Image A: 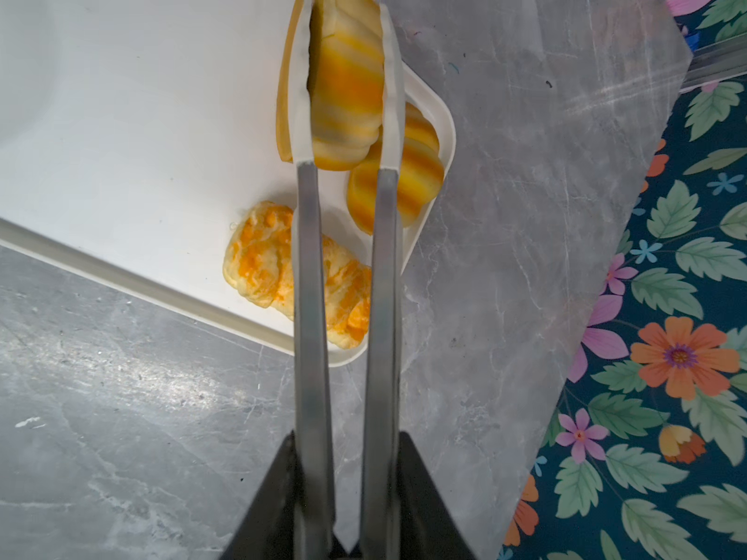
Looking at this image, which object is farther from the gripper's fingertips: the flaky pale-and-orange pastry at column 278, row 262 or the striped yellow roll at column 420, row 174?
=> the striped yellow roll
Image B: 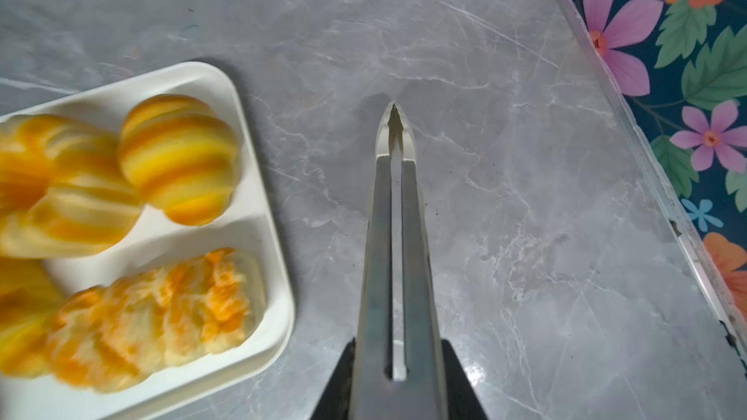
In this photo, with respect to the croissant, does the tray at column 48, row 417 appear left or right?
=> left
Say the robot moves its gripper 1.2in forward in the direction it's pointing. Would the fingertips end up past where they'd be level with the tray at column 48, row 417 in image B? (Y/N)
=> N
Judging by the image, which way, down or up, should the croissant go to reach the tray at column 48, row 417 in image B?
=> down
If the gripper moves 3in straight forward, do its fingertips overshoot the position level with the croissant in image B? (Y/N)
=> Y
